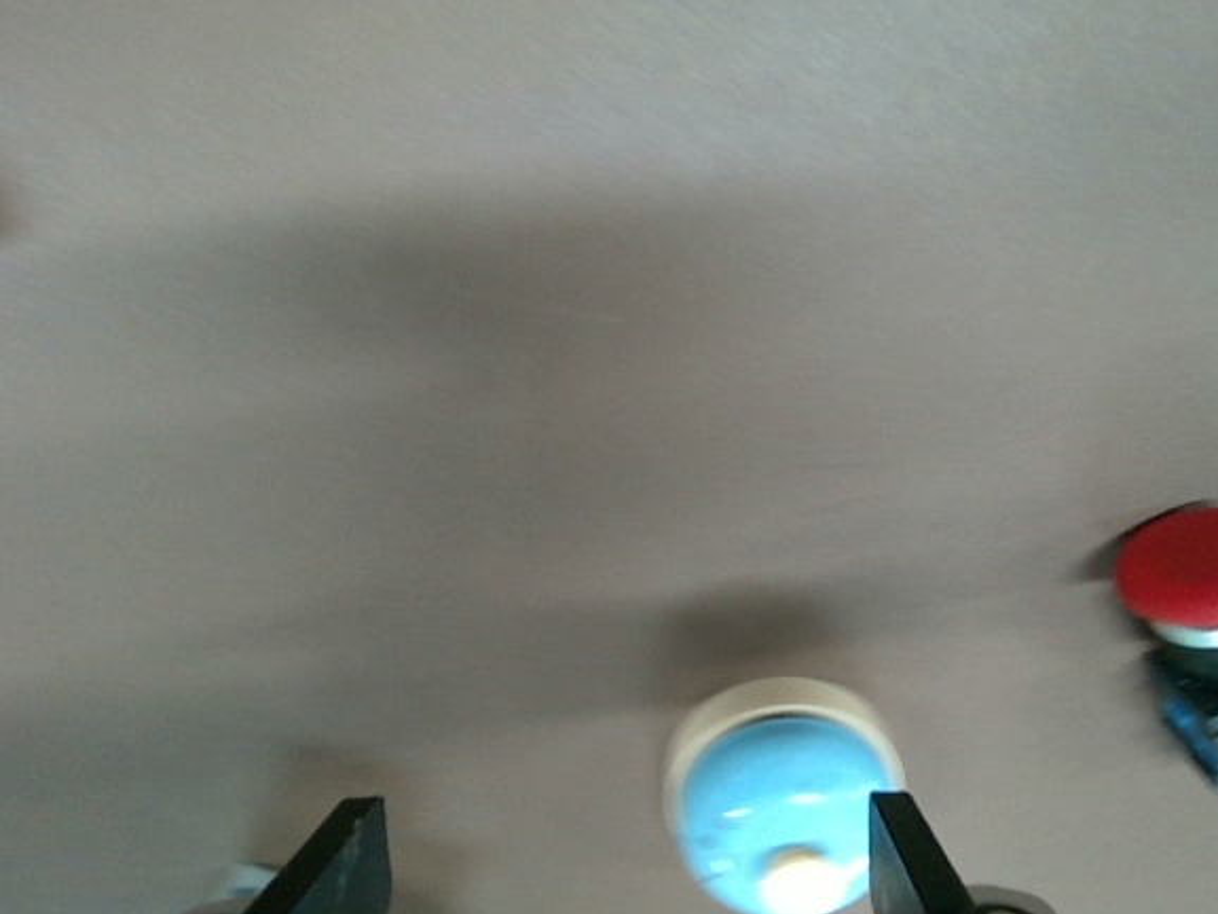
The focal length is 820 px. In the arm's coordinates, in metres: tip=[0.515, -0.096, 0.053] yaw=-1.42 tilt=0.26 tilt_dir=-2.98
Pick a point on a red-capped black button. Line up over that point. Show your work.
Red-capped black button: at (1210, 565)
Where the gripper would land: (637, 653)
Offset right in the image ~ 0.133 m
Offset up in the image ~ 0.034 m
Image right, in the arm's axes = (cos(yaw), sin(yaw)) = (cos(-1.42), sin(-1.42)) = (0.150, -0.989)
Image up, in the arm's axes = (-sin(yaw), cos(yaw)) = (0.989, 0.150)
Move = offset right * image right + offset up * image up = 0.133 * (0.150, -0.989) + 0.034 * (0.989, 0.150) = (0.054, -0.126) m
Goal = tip + move = (0.515, -0.096) + (0.054, -0.126) = (0.569, -0.222) m
Length of the move = sqrt(0.054**2 + (-0.126)**2) = 0.137 m
Lined up before moving (within 0.02 m)? 0.137 >= 0.02, so no
